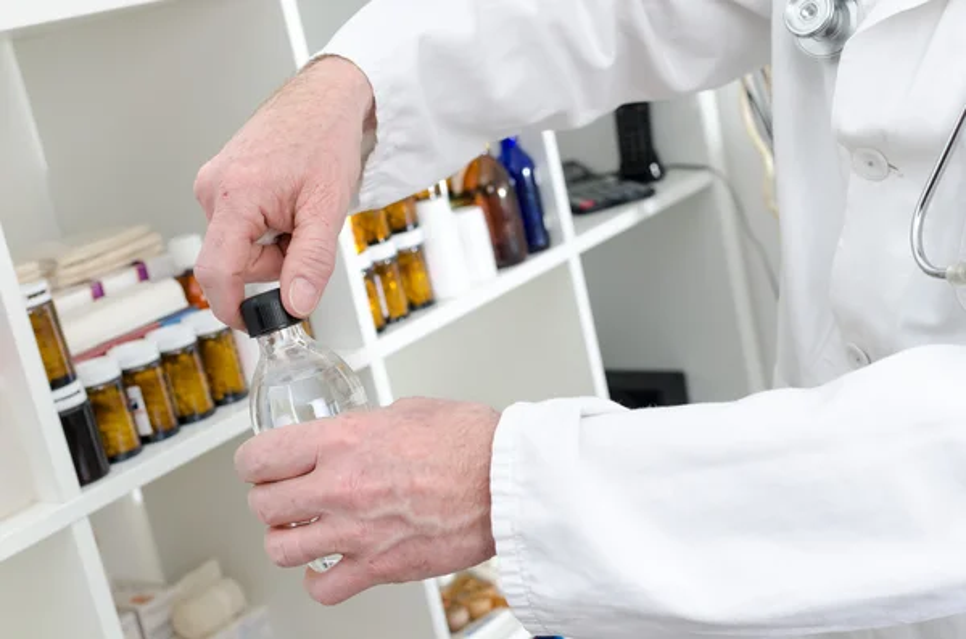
Query: Does the camera see the plastic jar seen at [49, 333] at a greater distance than the blue bottle seen at [525, 193]? Reply YES or NO.
Result: NO
Query: Estimate the camera's range to the brown medicine bottle seen at [498, 208].
Result: 1.74m
Query: What distance separates the plastic jar seen at [49, 333] from the brown medicine bottle seen at [498, 208]?
Result: 0.54m
Query: In this image, which is closer: the surface at [781, 438] or the surface at [514, 390]?
Result: The surface at [781, 438]
Query: What is the depth value of the surface at [334, 330]?
Result: 1.55m
Query: Let me know the depth of the surface at [482, 237].
Result: 1.69m
Query: Judging from the image, how far is the surface at [781, 438] from the blue bottle seen at [525, 193]?
Result: 0.70m
